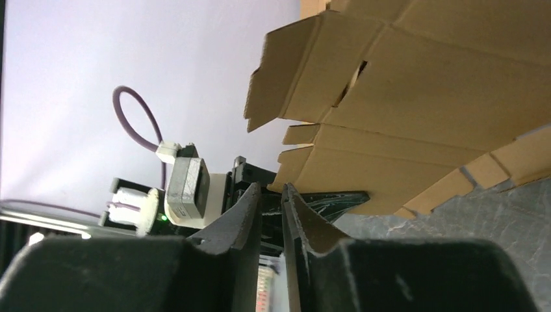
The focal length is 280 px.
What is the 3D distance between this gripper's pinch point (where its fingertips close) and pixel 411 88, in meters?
0.092

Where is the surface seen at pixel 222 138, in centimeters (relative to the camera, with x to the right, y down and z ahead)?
(-15.9, -5.6, 86.9)

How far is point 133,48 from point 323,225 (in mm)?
873

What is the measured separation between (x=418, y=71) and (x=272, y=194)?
0.530 ft

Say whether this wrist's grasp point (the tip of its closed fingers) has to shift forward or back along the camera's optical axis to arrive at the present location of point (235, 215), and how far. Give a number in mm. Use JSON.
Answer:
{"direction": "back", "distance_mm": 51}

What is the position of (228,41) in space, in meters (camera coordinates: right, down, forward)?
(-0.132, -0.332, 0.808)

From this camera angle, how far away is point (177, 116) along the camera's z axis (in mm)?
841

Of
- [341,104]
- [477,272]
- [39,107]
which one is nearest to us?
[477,272]

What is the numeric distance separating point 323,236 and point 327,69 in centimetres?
9.1

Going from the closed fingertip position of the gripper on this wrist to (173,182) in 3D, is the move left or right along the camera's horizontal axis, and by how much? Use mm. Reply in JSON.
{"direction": "left", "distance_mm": 78}

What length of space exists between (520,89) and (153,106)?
84.5 centimetres

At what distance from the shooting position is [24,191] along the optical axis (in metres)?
0.839

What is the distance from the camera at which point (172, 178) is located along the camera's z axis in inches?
8.80

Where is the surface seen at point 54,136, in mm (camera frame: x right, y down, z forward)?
(-642, -59, 812)

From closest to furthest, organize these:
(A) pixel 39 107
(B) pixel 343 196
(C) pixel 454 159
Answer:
(C) pixel 454 159, (B) pixel 343 196, (A) pixel 39 107

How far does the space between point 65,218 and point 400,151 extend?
101.7 centimetres

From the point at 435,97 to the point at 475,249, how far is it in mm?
144

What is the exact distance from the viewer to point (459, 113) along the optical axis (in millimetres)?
164

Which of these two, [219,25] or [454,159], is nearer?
[454,159]

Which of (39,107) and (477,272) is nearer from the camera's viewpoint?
(477,272)

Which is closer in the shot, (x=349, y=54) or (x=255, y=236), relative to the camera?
(x=255, y=236)

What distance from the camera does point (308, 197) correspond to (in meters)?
0.261

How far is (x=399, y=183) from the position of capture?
0.245 metres

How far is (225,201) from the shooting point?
0.258 m

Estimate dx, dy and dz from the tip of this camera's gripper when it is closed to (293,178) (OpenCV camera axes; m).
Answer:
(0.018, 0.002, 0.094)

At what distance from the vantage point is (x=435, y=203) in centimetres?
26.1

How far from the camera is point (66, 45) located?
761 mm
